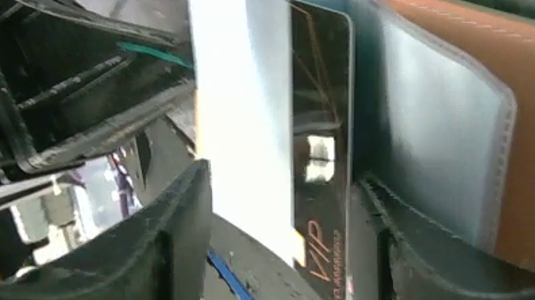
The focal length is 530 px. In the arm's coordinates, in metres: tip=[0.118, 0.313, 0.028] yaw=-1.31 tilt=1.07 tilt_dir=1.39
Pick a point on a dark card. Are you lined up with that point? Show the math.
Dark card: at (322, 137)
Where the gripper would land, going straight down: (292, 167)
Error right in the image ≈ 0.012 m
Error up in the image ≈ 0.017 m
Image right, in the arm's axes = (cos(yaw), sin(yaw)) = (cos(-1.31), sin(-1.31)) = (0.258, -0.966)
Image up, in the arm's axes = (-sin(yaw), cos(yaw)) = (0.966, 0.258)
Move = error right × image right + error up × image up = 0.012 × (0.258, -0.966) + 0.017 × (0.966, 0.258) = (0.020, -0.007) m
Goal = tip + move = (0.118, 0.313) + (0.020, -0.007) = (0.138, 0.306) m
Length of the move = √(0.020² + (-0.007)²) = 0.021 m
Lined up (within 0.02 m)? 0.021 ≥ 0.02, so no
